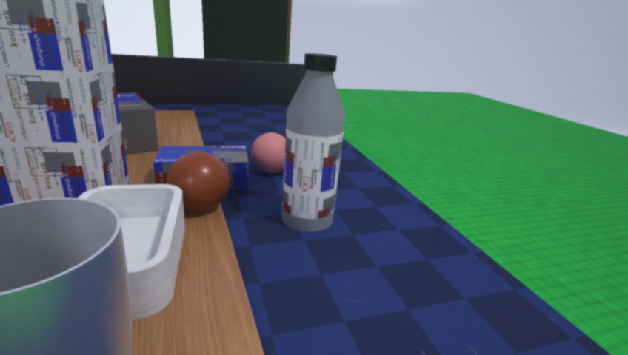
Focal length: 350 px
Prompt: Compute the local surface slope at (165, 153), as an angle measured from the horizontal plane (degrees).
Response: 0 degrees

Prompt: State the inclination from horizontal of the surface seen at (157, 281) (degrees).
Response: 90 degrees

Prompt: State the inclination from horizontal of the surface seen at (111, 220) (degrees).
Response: 90 degrees

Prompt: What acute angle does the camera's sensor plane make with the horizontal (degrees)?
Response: 67 degrees

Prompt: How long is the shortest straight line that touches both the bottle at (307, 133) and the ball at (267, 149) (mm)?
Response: 78 mm

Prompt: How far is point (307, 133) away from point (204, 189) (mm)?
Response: 117 mm

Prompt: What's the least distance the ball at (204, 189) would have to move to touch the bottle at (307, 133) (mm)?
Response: 58 mm

